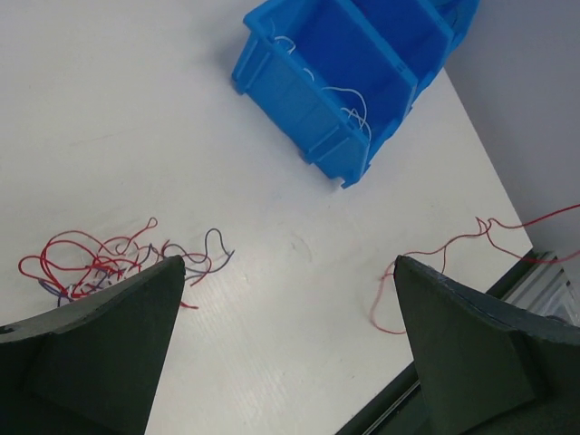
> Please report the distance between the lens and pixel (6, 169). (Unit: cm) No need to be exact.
Approx. 35 cm
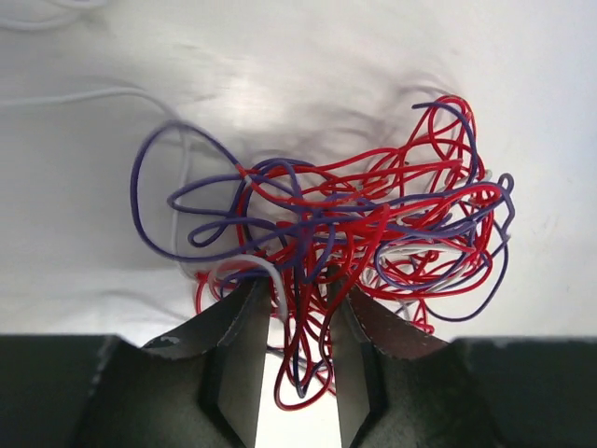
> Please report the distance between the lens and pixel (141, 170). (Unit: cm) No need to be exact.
Approx. 11 cm
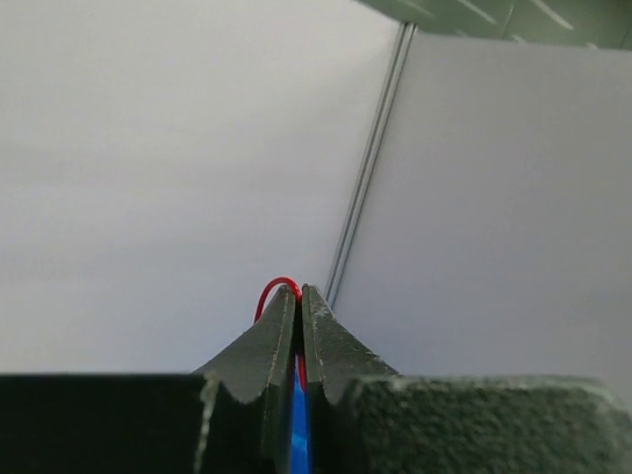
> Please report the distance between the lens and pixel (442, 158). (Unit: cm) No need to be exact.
Approx. 102 cm
